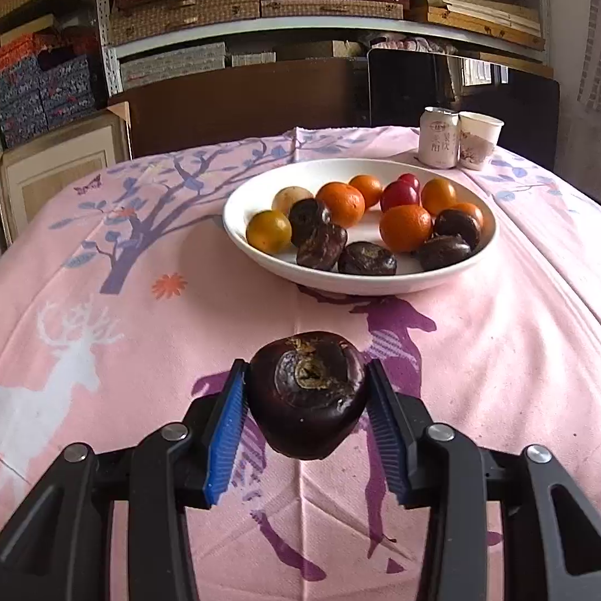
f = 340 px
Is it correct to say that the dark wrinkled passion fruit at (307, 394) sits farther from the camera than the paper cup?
no

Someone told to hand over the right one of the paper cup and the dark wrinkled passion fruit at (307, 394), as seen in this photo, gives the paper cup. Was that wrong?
no

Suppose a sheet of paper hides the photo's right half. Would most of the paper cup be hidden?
yes

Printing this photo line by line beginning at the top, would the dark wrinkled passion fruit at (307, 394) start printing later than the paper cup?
yes

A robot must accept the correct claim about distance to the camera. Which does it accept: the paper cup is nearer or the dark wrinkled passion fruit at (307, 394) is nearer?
the dark wrinkled passion fruit is nearer

